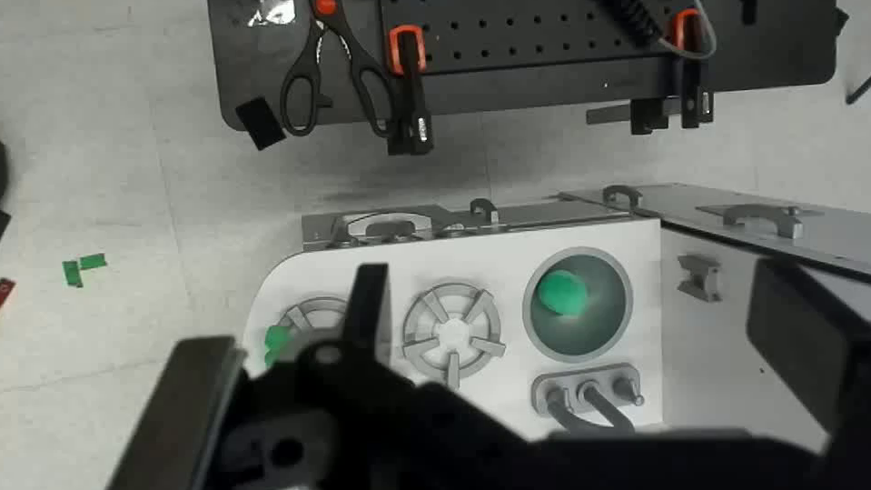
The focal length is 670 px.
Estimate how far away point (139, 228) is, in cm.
127.7
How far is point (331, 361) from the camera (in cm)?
11.3
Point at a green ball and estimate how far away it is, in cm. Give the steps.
Location: (560, 291)
Opposite edges: (539, 283), (587, 302)
Apparent size = sqrt((587 - 539)^2 + (302 - 283)^2) = 52 px
Physical size: about 7.6 cm
Depth = focal length * physical size / apparent size = 670 * 7.6 / 52 = 97.9 cm
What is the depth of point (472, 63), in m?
0.785
